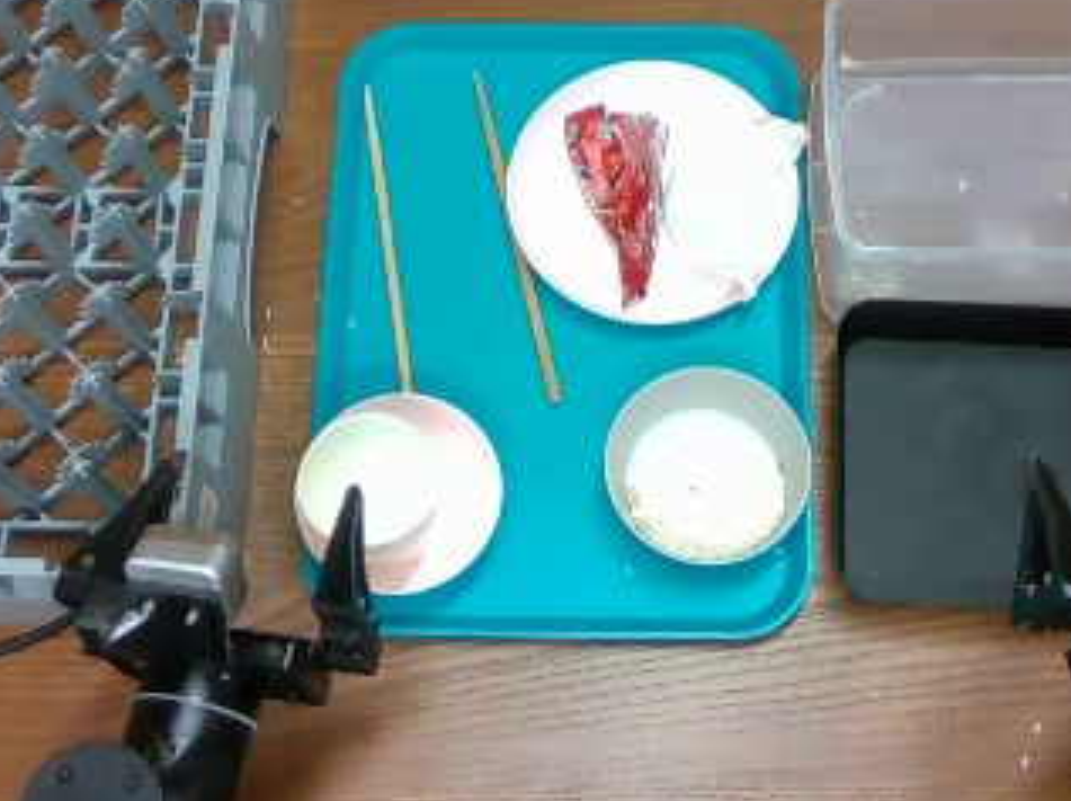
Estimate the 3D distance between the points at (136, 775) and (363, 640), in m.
0.141
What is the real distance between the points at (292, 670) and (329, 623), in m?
0.030
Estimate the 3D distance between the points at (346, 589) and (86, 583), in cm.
12.1
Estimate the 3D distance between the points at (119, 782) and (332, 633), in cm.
13.5
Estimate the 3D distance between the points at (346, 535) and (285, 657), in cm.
6.7
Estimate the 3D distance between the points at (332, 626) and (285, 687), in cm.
3.8
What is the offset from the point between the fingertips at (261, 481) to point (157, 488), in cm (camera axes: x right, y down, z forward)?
-5.0, 0.3, -0.7
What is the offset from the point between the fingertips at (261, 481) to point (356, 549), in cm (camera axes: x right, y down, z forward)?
4.9, 3.2, -1.3
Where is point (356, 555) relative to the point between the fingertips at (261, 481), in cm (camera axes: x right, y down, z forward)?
4.9, 3.5, -1.4
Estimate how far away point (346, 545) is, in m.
0.721
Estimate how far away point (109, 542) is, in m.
0.724
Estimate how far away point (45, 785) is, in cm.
59.8
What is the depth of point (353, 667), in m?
0.741
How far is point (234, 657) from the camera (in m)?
0.687
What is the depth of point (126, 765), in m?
0.601
